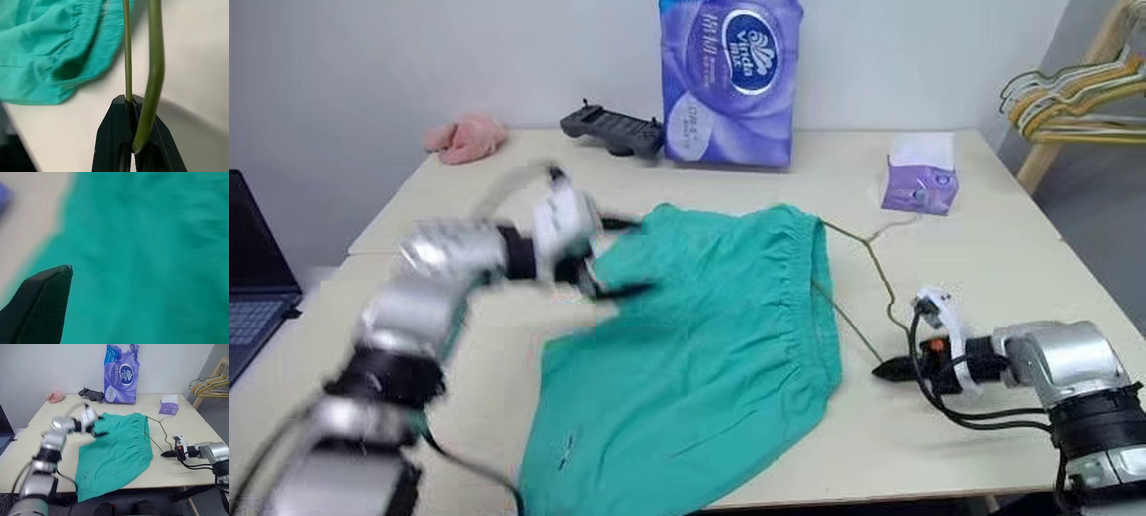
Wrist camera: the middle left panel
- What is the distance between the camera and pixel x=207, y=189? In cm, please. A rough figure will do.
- 24 centimetres from the camera.
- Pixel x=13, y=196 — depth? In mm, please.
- Pixel x=13, y=196 sits about 461 millimetres away.
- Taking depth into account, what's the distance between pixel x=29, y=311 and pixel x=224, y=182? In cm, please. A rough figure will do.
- Straight line: 24 centimetres.
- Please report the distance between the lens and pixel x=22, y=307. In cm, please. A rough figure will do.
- Close to 7 centimetres.
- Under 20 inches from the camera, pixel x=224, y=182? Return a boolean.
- true
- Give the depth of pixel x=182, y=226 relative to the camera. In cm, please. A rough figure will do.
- The depth is 23 centimetres.
